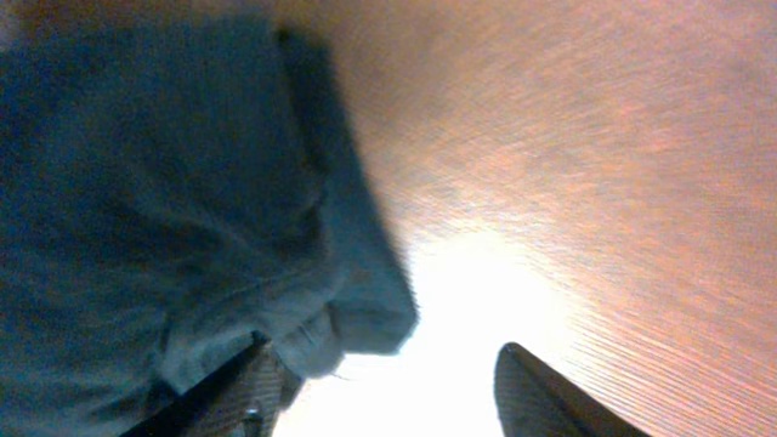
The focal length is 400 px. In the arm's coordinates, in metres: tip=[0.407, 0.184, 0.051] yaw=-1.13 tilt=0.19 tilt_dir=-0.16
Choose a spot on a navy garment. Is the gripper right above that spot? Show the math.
Navy garment: at (192, 237)
Going straight down, the gripper lands at: (368, 267)
Gap right in the image ≈ -0.063 m
Gap up in the image ≈ 0.014 m
Image right, in the arm's axes = (cos(yaw), sin(yaw)) = (cos(-1.13), sin(-1.13)) = (0.427, -0.904)
Image up, in the arm's axes = (-sin(yaw), cos(yaw)) = (0.904, 0.427)
Move = gap right * image right + gap up * image up = -0.063 * (0.427, -0.904) + 0.014 * (0.904, 0.427) = (-0.014, 0.063) m
New position = tip + move = (0.407, 0.184) + (-0.014, 0.063) = (0.393, 0.247) m
Length of the move = sqrt((-0.014)^2 + 0.063^2) = 0.065 m
Lined up (within 0.02 m)? 0.065 >= 0.02, so no
